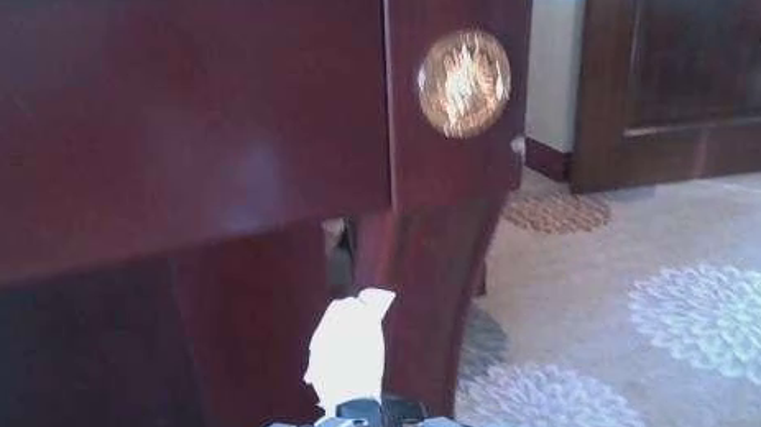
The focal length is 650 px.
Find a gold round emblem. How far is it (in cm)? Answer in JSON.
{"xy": [465, 82], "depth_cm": 27.6}
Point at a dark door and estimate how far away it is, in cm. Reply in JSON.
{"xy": [724, 12], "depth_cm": 169.8}
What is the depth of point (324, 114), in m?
0.266
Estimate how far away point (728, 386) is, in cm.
112.1
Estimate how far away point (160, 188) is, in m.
0.257
